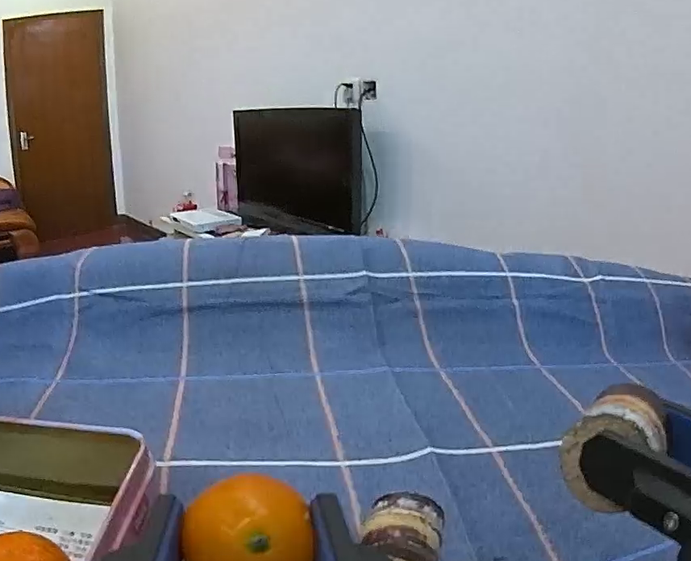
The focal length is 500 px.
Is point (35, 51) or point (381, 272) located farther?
point (35, 51)

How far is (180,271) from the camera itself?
37.0 cm

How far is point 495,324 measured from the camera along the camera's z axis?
39.1 cm

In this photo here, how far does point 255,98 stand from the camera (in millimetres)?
2231

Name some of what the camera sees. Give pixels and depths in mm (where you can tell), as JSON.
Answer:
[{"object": "open pink tin", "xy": [128, 477]}, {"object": "blue checked cloth", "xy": [340, 351], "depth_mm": 348}]

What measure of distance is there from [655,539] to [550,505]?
0.216 ft

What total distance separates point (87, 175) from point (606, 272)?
4.28 meters

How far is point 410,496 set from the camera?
180mm

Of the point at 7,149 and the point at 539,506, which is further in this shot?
the point at 7,149

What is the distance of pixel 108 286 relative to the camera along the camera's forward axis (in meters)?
0.35

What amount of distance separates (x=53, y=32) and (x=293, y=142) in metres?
3.08

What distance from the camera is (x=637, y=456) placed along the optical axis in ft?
0.37

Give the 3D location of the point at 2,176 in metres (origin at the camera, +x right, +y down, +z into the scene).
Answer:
(-2.698, -1.008, 3.270)

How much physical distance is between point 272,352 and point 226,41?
244.1 cm

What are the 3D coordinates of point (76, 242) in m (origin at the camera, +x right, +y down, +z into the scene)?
(-2.163, -0.394, 3.614)

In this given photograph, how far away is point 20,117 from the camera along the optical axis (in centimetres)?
328.7

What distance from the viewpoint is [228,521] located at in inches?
3.53

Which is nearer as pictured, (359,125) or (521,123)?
(521,123)
